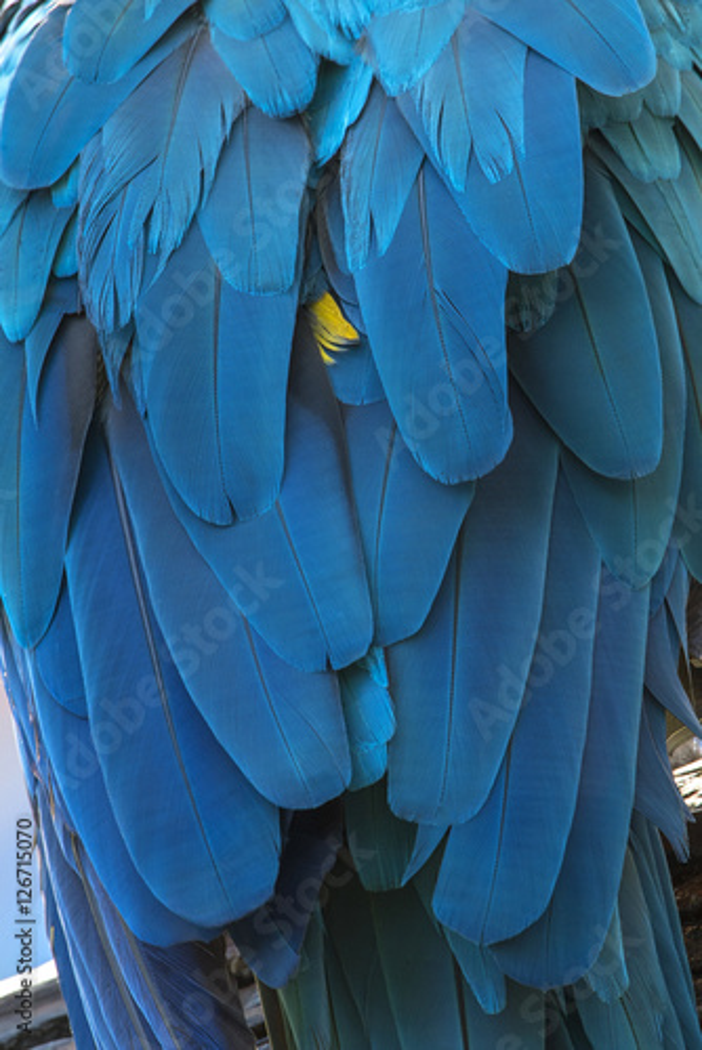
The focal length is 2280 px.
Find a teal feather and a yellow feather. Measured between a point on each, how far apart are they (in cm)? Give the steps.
Teal feather: at (530, 761), depth ≈ 56.9 cm
Yellow feather: at (331, 328), depth ≈ 60.1 cm
Difference across the image ≈ 12.2 cm
Depth difference = 60.1 − 56.9 = 3.2 cm
Total distance = √(difference across the image² + depth difference²) = √(12.2² + 3.2²) = 12.6 cm
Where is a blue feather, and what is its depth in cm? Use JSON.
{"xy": [162, 731], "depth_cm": 57.0}
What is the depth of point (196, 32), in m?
0.64
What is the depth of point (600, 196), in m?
0.62
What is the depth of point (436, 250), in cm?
59.2
